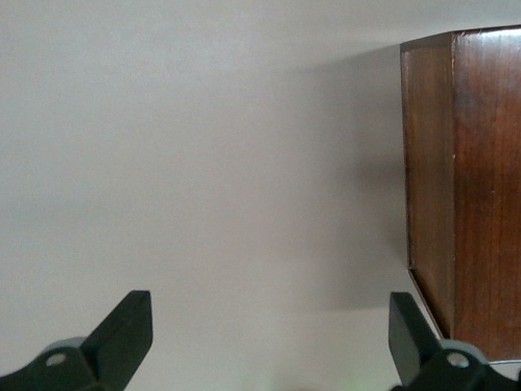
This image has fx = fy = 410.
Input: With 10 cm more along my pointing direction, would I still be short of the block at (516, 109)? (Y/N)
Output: Y
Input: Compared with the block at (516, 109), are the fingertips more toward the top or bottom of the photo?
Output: Bottom
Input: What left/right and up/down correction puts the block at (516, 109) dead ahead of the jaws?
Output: Right by 21.2 cm, then up by 9.1 cm
